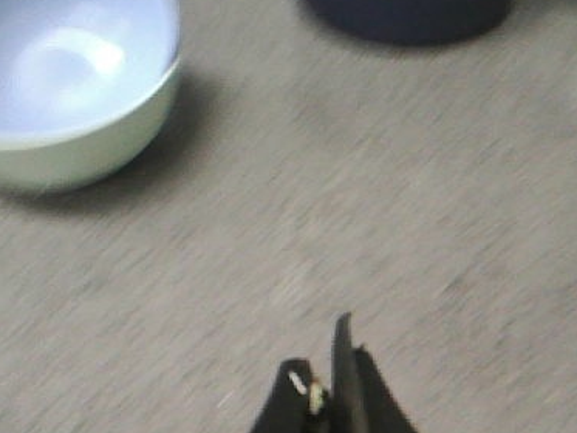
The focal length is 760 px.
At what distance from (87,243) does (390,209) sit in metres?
0.157

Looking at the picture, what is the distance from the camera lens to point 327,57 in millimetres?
501

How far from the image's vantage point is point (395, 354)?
336 millimetres

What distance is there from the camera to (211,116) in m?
0.463

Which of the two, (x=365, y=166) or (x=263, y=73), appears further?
(x=263, y=73)

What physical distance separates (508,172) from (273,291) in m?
0.152

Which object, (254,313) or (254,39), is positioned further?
(254,39)

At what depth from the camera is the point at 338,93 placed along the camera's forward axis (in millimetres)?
474

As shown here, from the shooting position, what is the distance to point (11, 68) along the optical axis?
43.3 cm

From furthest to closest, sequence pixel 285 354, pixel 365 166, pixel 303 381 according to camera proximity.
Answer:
pixel 365 166
pixel 285 354
pixel 303 381

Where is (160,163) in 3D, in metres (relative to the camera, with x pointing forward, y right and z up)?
(0.435, -0.073, 0.030)

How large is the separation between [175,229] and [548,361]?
0.192 meters

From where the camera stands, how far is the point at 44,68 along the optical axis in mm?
442

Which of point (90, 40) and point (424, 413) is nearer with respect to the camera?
point (424, 413)

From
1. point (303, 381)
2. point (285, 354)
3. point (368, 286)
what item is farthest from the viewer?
point (368, 286)

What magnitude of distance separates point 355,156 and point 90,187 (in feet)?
0.484

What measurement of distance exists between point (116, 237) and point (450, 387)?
183mm

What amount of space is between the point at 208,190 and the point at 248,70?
115 mm

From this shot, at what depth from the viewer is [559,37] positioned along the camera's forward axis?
20.08 inches

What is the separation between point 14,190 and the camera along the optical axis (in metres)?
0.422

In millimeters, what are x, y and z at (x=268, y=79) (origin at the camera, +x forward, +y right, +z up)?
(487, -13, 88)

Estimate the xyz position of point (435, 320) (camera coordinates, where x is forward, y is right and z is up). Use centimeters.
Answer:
(34.8, 6.7, -4.8)

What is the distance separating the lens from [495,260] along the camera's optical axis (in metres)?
0.373
